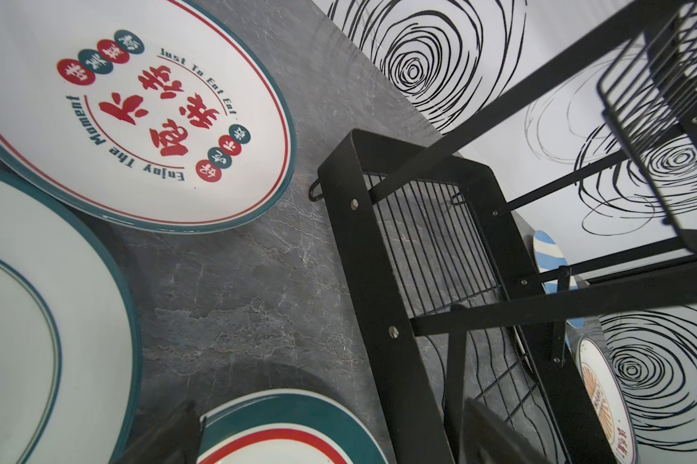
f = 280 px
| sideways and up-down end effector shift to the teal-and-red-rimmed plate seen at (286,444) (inches; positive means right and down) | (-1.2, +3.9) |
| sideways move to the rack seen at (442,276) (inches; positive means right) | +5.6 |
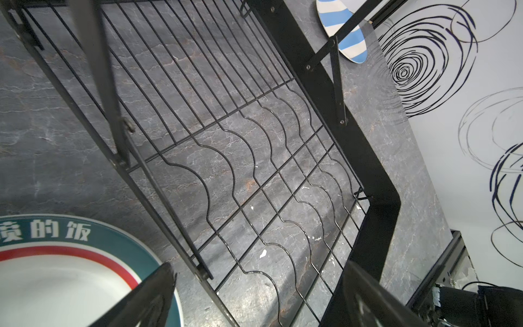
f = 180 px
| sideways move to the plate seen at (73,263) (inches; positive means right) | -5.6 |
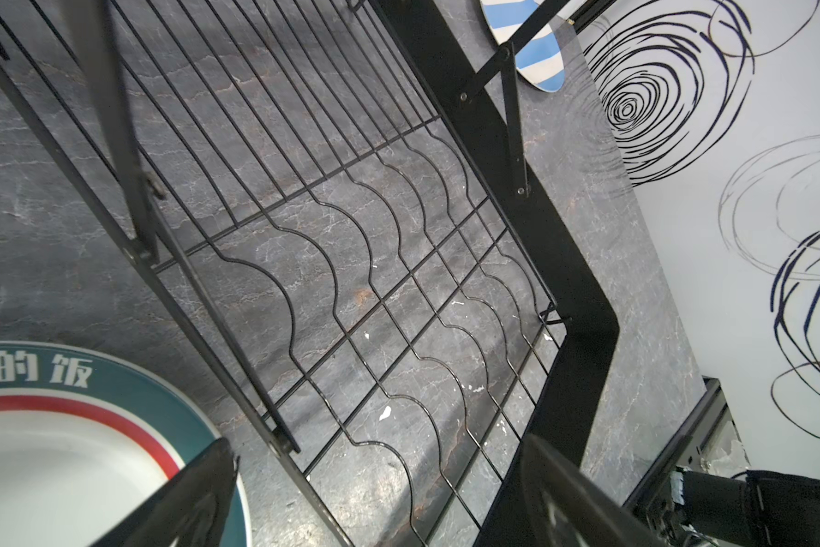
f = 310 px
| sideways move to the teal-and-red-rimmed plate seen at (67,432) (inches; use signs: + is right) | -5.6 |
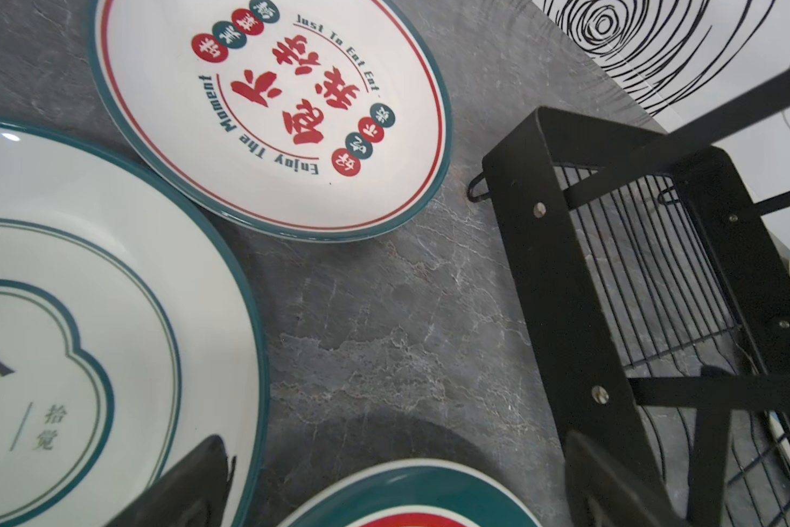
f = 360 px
| sideways move to the teal-and-red-rimmed plate seen at (270,85) (inches; positive means right) | -3.1 |
